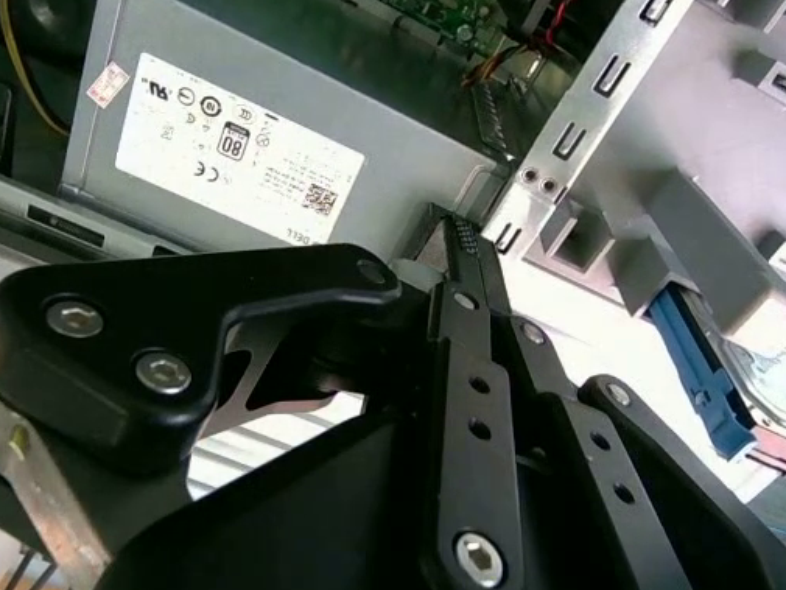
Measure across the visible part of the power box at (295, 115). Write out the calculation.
Actual size: about 13.8 cm
Edge pixels: (84, 73), (501, 157)
Size in pixels = sqrt((501 - 84)^2 + (157 - 73)^2) = 425 px
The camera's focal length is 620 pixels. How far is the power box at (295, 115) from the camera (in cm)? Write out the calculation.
Depth = focal length * actual size / size in pixels = 620 * 13.8 / 425 = 20.1 cm
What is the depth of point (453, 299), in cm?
12.3
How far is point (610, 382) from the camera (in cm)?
11.9
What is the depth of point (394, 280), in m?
0.120
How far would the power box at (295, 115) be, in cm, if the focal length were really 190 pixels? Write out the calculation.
Depth = focal length * actual size / size in pixels = 190 * 13.8 / 425 = 6.2 cm
